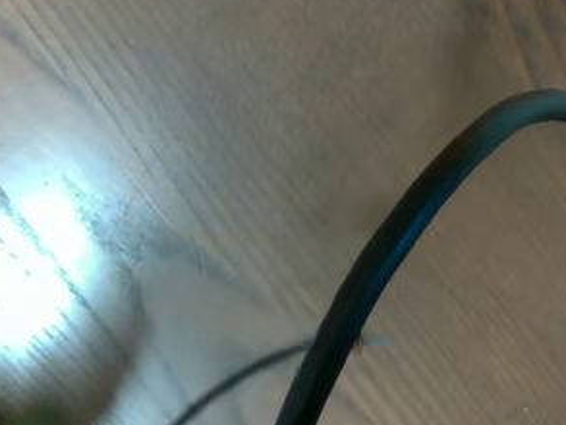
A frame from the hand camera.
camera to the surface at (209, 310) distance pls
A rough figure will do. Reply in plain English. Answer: The surface at (209, 310) sits about 35 centimetres away.
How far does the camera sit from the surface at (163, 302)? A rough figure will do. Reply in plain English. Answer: Roughly 35 centimetres.
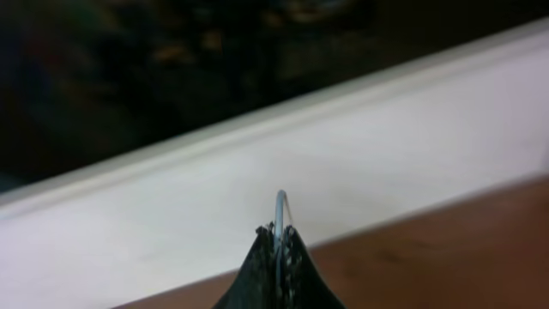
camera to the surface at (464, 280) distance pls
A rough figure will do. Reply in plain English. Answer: The surface at (464, 280) sits about 56 centimetres away.
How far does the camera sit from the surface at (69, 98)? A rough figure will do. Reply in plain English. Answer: Roughly 49 centimetres.
